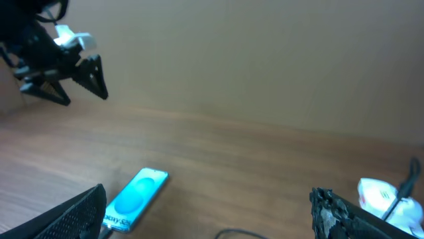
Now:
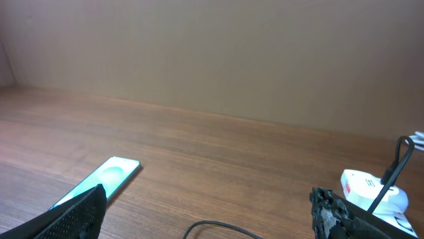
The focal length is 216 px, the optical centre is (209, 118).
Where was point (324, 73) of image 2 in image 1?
[341, 81]
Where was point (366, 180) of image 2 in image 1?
[381, 192]
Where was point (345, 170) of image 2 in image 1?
[361, 179]
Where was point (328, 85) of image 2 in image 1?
[346, 92]
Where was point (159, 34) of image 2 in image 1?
[180, 49]
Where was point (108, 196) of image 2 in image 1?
[144, 206]
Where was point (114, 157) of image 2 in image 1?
[145, 168]
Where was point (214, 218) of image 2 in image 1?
[237, 226]
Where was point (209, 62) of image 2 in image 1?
[227, 74]
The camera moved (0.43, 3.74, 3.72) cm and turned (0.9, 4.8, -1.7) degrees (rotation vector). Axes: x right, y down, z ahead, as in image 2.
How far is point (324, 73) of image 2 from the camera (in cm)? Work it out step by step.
Same point in image 1: (341, 81)
Lens distortion: small
With the camera's turn undone = (341, 81) rotated by (-0.9, -4.8, 1.7) degrees = (318, 90)
Parallax in y = 90 - 73 = 17 px
Pixels from centre = 90 - 118 = -28 px
Depth = (focal length · move down - pixels from centre · move ahead) / parallax = (216 · 3.74 - (-28) · 3.72) / 17 = (807.84 - (-104.16)) / 17 = 912 / 17 = 53.6 cm
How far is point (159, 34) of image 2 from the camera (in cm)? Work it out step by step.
Same point in image 1: (180, 49)
Lens distortion: small
With the camera's turn undone = (180, 49) rotated by (-0.9, -4.8, 1.7) degrees = (164, 51)
Parallax in y = 51 - 34 = 17 px
Pixels from centre = 51 - 118 = -67 px
Depth = (focal length · move down - pixels from centre · move ahead) / parallax = (216 · 3.74 - (-67) · 3.72) / 17 = (807.84 - (-249.24)) / 17 = 1057.08 / 17 = 62.2 cm
